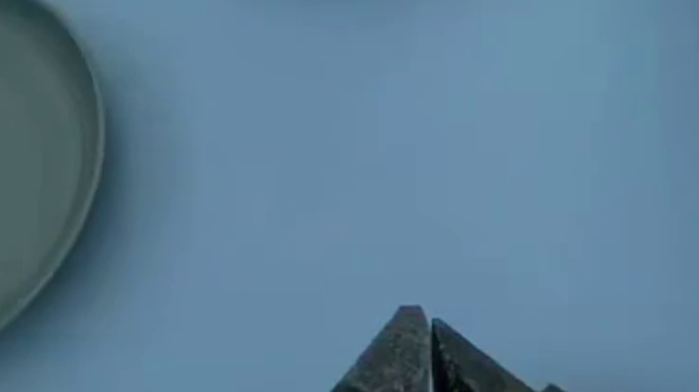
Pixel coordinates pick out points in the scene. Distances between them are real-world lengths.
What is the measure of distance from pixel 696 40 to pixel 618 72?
39 millimetres

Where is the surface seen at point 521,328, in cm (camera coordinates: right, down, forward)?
(7.2, 5.5, 25.1)

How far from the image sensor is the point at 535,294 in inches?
10.04

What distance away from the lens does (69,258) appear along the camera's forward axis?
27.8 centimetres

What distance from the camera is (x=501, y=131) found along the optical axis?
0.906 feet

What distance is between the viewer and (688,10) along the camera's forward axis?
0.933 feet

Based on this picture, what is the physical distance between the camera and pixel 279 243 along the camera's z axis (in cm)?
27.1

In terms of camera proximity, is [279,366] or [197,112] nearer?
[279,366]

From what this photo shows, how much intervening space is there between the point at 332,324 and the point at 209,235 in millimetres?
69

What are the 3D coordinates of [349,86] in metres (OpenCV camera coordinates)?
(0.000, -0.051, 0.289)

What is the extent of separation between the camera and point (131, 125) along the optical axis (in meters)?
0.29

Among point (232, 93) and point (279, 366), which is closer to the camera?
point (279, 366)

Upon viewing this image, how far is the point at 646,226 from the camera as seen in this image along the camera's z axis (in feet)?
0.85

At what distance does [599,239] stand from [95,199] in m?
0.23

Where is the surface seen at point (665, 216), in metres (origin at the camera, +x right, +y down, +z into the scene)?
(0.135, 0.009, 0.259)

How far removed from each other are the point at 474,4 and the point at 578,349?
165 millimetres

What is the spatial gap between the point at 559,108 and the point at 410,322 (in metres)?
0.21

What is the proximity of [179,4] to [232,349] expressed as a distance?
0.564 feet

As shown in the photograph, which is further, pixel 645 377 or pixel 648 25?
pixel 648 25

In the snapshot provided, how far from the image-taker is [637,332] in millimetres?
247

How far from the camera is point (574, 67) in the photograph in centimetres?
28.2
